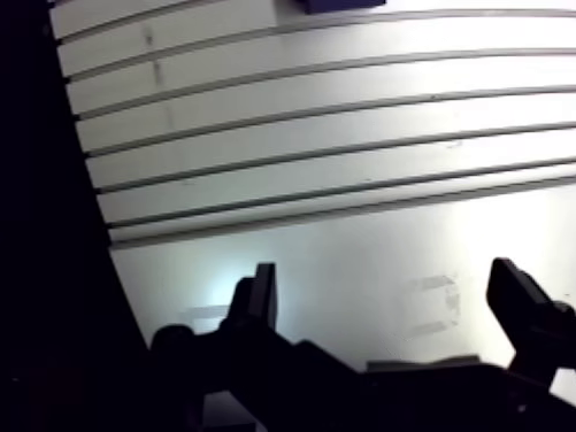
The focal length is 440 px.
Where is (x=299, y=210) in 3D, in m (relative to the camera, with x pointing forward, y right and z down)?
(0.546, 0.014, -0.006)

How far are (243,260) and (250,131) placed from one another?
0.168 meters

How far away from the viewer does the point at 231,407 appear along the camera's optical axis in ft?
2.219

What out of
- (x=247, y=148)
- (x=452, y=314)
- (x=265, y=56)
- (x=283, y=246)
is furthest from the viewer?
(x=452, y=314)

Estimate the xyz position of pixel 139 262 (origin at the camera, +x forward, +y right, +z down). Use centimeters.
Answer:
(56.6, -19.8, 6.2)

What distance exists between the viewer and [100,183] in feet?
1.749

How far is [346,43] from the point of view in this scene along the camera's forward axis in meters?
0.464

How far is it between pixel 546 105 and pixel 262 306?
20.22 inches

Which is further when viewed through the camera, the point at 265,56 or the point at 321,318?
the point at 321,318

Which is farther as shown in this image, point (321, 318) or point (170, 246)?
point (321, 318)

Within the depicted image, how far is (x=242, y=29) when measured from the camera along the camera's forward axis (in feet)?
1.507

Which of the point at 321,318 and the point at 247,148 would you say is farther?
the point at 321,318

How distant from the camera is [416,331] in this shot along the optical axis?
60.8 cm

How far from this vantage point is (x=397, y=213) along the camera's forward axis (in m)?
0.537

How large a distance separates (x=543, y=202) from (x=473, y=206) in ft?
0.355

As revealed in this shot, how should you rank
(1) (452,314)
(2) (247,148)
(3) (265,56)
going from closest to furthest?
(3) (265,56), (2) (247,148), (1) (452,314)

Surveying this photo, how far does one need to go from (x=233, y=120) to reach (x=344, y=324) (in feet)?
1.034

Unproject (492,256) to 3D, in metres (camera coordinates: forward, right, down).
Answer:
(0.560, 0.281, 0.056)

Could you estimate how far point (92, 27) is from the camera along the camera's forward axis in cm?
45.6

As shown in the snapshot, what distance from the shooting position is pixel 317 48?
46.7cm

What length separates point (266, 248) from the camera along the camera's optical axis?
1.844 feet

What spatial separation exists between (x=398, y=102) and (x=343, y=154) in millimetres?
90

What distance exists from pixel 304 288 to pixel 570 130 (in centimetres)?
42.2
